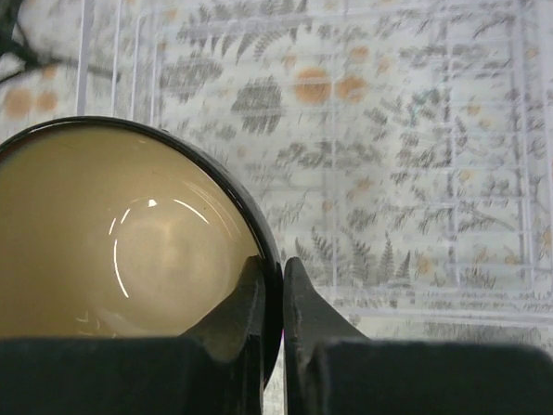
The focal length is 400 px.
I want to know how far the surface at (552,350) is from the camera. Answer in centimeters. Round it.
approx. 35 cm

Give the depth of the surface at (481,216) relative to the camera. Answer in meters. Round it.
approx. 0.38 m

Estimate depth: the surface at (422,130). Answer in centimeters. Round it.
approx. 40 cm

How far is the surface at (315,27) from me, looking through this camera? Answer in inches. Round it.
approx. 17 in

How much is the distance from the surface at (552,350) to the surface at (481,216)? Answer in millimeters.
approx. 133 mm

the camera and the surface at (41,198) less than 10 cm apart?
no

